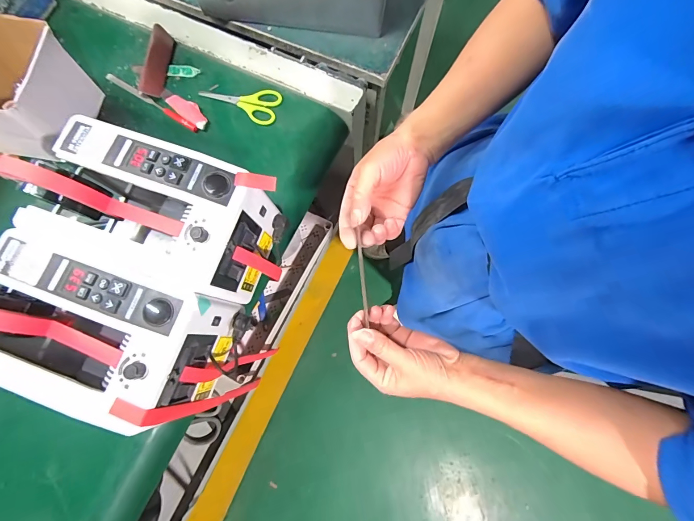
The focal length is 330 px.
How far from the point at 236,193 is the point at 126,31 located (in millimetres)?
460

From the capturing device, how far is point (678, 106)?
14.0cm

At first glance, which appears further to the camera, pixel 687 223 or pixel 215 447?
pixel 215 447

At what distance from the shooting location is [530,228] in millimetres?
205

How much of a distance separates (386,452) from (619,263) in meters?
1.255

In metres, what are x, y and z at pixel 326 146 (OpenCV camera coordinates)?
(-0.031, -0.176, 0.507)

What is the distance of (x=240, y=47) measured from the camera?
52.5 centimetres

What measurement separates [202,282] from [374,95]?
460 mm

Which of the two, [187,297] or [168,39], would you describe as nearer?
[187,297]

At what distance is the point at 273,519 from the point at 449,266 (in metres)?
1.167

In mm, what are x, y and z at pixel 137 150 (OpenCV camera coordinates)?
(-216, -114, 339)

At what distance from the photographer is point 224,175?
1.092ft

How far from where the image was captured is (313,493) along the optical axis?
1.127m

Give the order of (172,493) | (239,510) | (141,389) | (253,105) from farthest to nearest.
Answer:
1. (239,510)
2. (172,493)
3. (253,105)
4. (141,389)

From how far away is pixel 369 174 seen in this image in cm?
30.0

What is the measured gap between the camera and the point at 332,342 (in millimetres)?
1212

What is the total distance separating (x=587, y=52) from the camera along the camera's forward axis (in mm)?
168

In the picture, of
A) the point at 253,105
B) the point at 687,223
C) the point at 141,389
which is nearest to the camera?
the point at 687,223

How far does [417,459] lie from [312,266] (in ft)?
2.988

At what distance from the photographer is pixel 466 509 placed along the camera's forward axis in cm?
104.0

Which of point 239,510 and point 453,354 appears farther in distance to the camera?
point 239,510

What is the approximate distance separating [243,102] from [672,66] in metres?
0.503

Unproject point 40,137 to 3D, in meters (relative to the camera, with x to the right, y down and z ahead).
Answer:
(-0.403, -0.162, 0.432)
